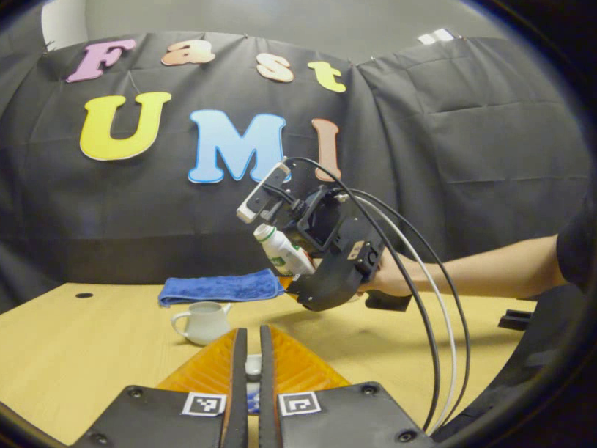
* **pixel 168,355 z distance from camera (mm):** 285
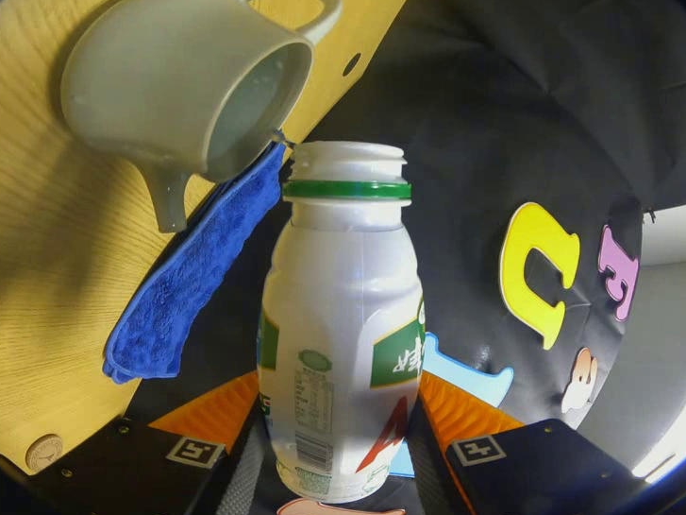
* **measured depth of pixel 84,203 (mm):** 136
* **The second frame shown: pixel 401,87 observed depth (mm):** 536
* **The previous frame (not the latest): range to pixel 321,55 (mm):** 1120
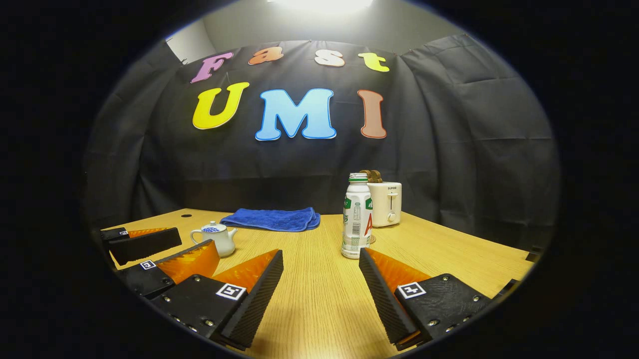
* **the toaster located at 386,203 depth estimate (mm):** 478
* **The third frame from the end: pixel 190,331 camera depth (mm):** 345
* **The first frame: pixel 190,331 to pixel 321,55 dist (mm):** 1669
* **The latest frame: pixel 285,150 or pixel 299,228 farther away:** pixel 285,150
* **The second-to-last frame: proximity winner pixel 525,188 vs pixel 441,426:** pixel 441,426
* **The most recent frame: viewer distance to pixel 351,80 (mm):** 676
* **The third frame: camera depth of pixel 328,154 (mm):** 667
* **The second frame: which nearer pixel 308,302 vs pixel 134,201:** pixel 308,302
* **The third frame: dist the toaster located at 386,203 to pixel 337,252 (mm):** 251
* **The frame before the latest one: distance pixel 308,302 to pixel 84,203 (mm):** 174
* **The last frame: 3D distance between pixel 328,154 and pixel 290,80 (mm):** 479
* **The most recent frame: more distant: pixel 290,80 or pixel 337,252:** pixel 290,80
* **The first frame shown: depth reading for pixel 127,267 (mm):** 626
